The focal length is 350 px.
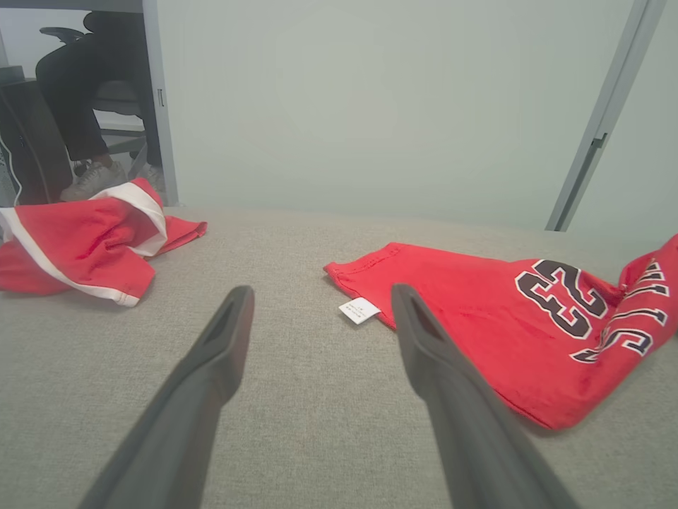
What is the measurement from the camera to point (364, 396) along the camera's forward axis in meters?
0.26

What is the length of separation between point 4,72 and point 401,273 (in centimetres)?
146.6

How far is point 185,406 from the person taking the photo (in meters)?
0.07

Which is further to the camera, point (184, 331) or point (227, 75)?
point (227, 75)

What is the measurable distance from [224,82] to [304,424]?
30.03 inches

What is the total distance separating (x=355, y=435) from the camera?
0.23m

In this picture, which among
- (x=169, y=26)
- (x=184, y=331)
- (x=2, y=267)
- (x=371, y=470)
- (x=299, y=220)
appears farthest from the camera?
(x=169, y=26)

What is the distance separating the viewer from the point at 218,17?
70.9 cm

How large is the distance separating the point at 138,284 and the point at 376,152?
25.85 inches

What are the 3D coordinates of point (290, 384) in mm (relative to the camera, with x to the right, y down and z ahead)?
(-36, 98, 257)

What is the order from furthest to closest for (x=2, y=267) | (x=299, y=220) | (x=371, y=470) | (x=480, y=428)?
(x=299, y=220), (x=2, y=267), (x=371, y=470), (x=480, y=428)

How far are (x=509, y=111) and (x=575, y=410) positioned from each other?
29.50 inches

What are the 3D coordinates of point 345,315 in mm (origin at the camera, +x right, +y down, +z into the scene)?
(6, 58, 326)

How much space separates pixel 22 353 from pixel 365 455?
0.924 ft

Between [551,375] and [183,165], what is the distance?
33.86 inches

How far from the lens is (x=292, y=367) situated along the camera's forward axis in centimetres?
26.9

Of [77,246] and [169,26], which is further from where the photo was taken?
[169,26]

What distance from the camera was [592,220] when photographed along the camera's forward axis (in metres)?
0.94

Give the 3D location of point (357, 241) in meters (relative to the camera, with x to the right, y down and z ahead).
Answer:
(0.025, -0.017, 0.472)

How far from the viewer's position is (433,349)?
7.8 cm

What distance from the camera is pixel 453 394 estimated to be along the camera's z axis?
68 millimetres

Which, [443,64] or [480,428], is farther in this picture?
[443,64]

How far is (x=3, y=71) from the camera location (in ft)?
3.46
